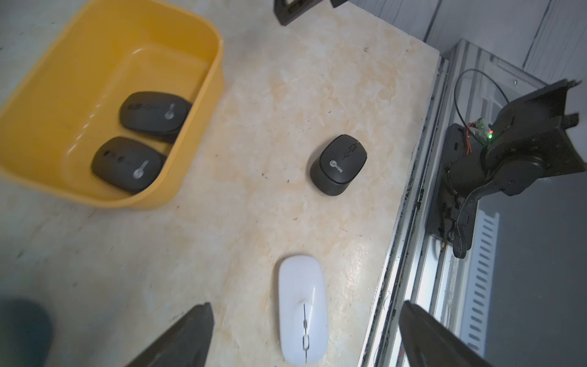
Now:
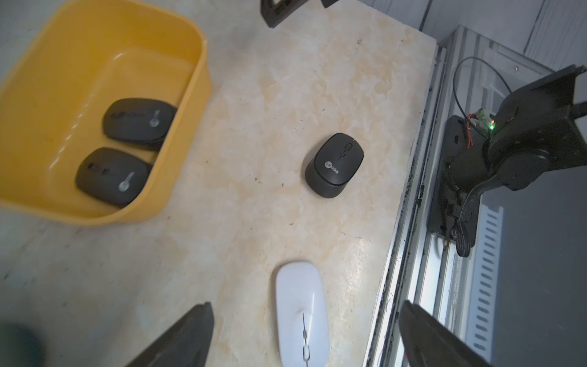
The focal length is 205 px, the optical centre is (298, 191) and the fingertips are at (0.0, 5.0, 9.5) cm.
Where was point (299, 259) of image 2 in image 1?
[302, 253]
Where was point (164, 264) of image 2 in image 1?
[172, 251]
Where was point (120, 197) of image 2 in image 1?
[134, 183]
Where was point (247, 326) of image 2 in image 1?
[249, 314]
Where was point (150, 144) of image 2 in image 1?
[164, 135]
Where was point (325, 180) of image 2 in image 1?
[329, 178]
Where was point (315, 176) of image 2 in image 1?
[320, 174]
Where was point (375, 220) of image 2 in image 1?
[375, 220]
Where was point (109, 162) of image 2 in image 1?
[125, 150]
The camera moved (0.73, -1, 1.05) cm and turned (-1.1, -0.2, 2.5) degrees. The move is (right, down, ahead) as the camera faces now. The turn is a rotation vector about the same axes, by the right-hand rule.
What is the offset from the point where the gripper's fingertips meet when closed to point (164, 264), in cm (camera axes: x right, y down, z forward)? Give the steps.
Match in image 1: (172, 251)
Lens distortion: small
With the camera's turn undone = (172, 251) rotated by (1.1, 0.2, -2.5) degrees = (176, 252)
Parallax in x = 176 - 164 = 12 px
Pixels from centre = 176 - 298 = -122 px
Depth = (focal length * move right - pixels from centre * move ahead) / parallax = (205 * 0.73 - (-122) * 1.05) / 12 = (149.65 - (-128.1)) / 12 = 277.75 / 12 = 23.1 cm
Right of the camera ≈ -15.1 cm
Down from the camera ≈ 7.7 cm
From the fingertips = (right, down, depth) - fingertips = (-15.1, 7.7, 23.1) - (0.0, 5.0, 9.5) = (-15.1, 2.7, 13.6) cm
Between the fingers? no
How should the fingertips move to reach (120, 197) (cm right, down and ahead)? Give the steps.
Match in image 1: (134, 183)
Lens distortion: small
With the camera's turn undone = (134, 183) rotated by (1.1, 0.2, -2.5) degrees = (135, 186)
Parallax in x = 135 - 120 = 15 px
Pixels from centre = 135 - 298 = -163 px
Depth = (focal length * move right - pixels from centre * move ahead) / parallax = (205 * 0.73 - (-163) * 1.05) / 15 = (149.65 - (-171.15)) / 15 = 320.8 / 15 = 21.4 cm
Right of the camera = (x - centre x) * depth / focal length = (120 - 298) * 21.4 / 205 = -18.6 cm
Down from the camera = (y - centre y) * depth / focal length = (197 - 191) * 21.4 / 205 = 0.6 cm
From the fingertips = (right, down, depth) - fingertips = (-18.6, 0.6, 21.4) - (0.0, 5.0, 9.5) = (-18.6, -4.4, 11.9) cm
Between the fingers? no
